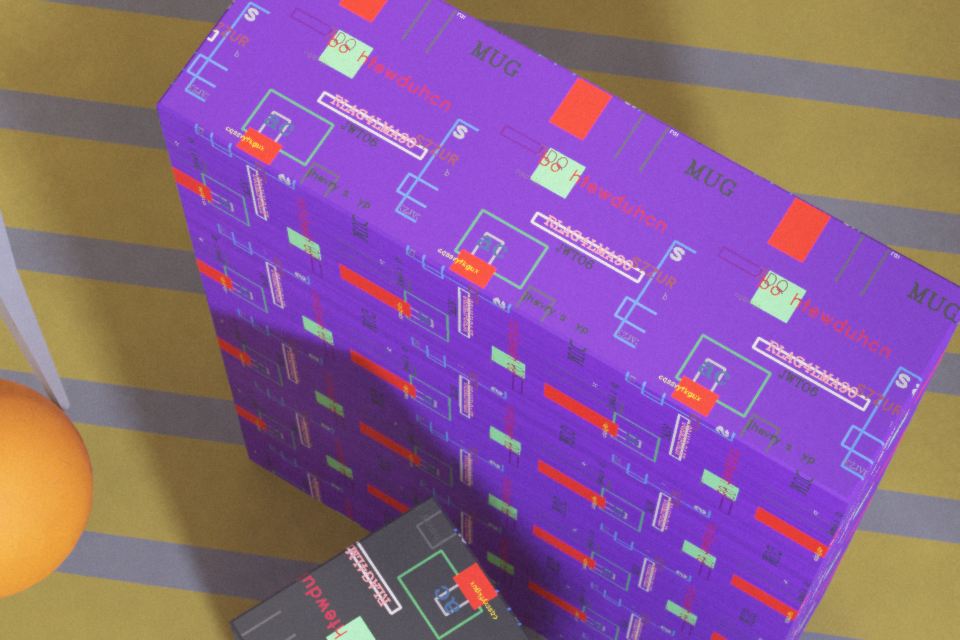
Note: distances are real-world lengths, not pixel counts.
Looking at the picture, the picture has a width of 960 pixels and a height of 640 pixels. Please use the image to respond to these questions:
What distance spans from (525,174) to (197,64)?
0.09 metres

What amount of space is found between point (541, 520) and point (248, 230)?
5.33 inches

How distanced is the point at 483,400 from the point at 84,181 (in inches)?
11.48

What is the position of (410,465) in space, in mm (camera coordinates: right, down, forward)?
(-21, 44, 757)

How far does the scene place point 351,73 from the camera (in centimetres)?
61.3

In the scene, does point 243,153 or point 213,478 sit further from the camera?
point 213,478

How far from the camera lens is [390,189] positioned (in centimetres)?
60.2

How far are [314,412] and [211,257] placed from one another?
0.09 meters

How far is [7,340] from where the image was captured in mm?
883

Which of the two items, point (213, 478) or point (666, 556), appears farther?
point (213, 478)

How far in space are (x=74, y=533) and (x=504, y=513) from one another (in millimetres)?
128

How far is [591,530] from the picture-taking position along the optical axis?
70.8 cm

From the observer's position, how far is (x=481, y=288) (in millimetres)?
593

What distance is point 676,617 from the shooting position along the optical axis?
0.73m

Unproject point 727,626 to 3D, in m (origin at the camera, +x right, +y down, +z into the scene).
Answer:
(0.070, 0.087, 0.712)

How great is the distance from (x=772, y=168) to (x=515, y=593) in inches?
7.69

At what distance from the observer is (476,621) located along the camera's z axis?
621 millimetres

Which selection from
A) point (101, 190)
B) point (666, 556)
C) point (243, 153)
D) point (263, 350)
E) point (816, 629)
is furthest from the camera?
point (101, 190)

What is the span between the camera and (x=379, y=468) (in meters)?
0.78

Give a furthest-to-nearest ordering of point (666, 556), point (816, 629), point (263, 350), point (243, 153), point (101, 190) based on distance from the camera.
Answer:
point (101, 190)
point (816, 629)
point (263, 350)
point (666, 556)
point (243, 153)

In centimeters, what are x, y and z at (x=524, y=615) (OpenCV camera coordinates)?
(1.5, 9.8, 83.4)

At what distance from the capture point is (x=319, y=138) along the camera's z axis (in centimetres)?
60.7
